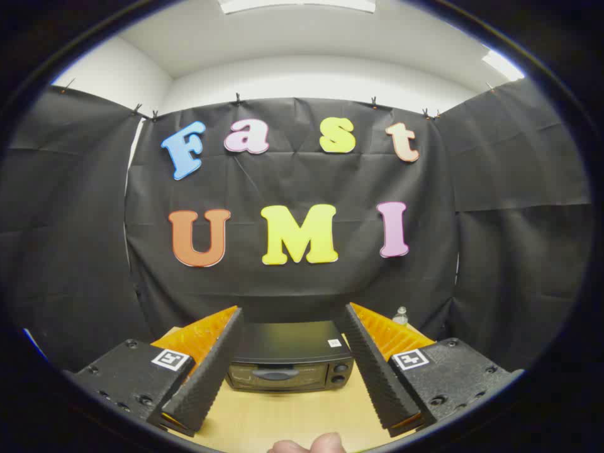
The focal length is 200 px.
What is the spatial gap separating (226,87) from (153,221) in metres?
1.01

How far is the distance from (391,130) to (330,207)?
641 mm

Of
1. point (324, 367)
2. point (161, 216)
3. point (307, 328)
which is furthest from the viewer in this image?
point (161, 216)

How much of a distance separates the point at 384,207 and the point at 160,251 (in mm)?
1076

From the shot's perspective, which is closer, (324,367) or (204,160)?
(324,367)

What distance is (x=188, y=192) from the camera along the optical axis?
2.702ft

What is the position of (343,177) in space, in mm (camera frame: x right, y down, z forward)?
(196, -264, 907)

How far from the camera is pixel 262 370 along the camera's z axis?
334 millimetres

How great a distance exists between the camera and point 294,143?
89.8 centimetres

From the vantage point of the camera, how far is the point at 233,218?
846mm

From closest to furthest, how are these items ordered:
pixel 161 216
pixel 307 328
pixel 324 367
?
pixel 324 367 < pixel 307 328 < pixel 161 216

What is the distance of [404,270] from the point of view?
0.88m

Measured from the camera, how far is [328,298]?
84.1 centimetres

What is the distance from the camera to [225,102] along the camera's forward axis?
87.3cm

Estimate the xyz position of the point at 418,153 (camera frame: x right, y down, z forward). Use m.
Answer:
(0.659, -0.473, 0.927)

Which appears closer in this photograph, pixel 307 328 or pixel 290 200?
pixel 307 328

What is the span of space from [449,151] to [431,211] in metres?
0.50

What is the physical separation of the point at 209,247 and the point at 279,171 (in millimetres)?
495

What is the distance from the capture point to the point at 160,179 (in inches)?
31.68

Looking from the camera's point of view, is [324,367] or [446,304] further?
[446,304]

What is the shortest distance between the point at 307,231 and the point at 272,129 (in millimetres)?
608

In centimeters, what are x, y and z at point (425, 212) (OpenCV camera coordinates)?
(64.0, -8.6, 90.5)

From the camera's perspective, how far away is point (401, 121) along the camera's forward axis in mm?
952
